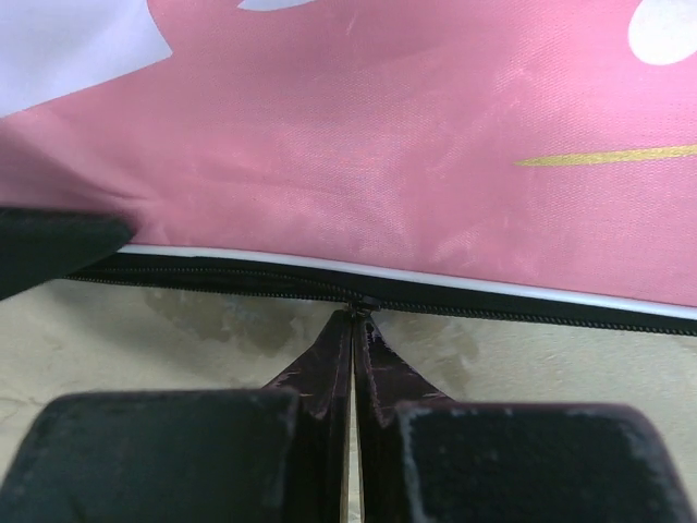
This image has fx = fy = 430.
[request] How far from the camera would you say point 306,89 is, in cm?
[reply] 12.1
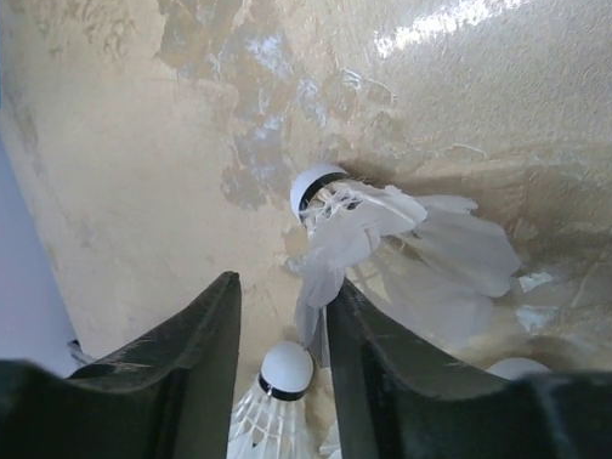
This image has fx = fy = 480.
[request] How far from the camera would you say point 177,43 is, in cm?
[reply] 24.7
